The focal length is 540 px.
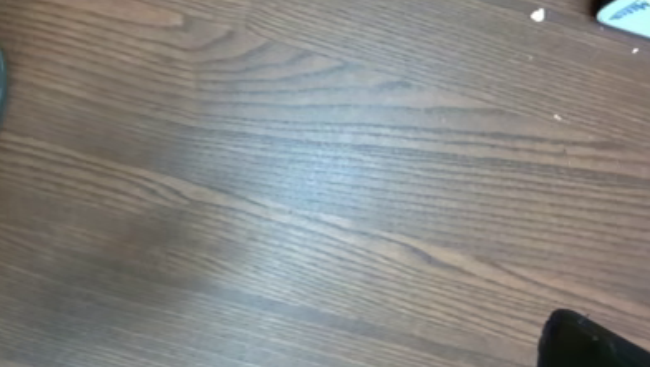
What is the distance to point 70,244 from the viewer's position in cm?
38.2

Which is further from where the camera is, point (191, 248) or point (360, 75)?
point (360, 75)

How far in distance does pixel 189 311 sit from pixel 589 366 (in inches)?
13.98

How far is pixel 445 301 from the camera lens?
446 millimetres

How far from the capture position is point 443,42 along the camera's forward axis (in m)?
0.443

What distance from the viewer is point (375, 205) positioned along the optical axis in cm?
43.3

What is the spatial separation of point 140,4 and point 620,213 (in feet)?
1.384

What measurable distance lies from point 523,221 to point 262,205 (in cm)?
21.0

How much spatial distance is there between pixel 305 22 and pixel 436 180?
0.162 m

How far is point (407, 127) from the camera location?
17.23 inches

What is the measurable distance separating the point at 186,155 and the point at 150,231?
6.4cm

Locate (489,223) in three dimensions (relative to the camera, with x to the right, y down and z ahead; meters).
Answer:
(0.129, 0.031, 0.454)

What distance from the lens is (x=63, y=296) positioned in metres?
0.381

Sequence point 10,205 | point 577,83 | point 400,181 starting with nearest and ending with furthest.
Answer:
point 10,205
point 400,181
point 577,83

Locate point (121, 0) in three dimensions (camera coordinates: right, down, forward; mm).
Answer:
(-155, -139, 387)

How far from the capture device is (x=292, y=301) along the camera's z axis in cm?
42.0

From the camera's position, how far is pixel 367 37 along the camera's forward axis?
1.409 ft

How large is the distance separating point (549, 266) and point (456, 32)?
202mm

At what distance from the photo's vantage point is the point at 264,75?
1.352ft

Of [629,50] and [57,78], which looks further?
[629,50]

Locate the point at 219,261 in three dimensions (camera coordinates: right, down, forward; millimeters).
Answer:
(-81, 59, 407)

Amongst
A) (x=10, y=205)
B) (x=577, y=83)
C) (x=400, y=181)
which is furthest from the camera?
(x=577, y=83)

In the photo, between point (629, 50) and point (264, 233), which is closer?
point (264, 233)
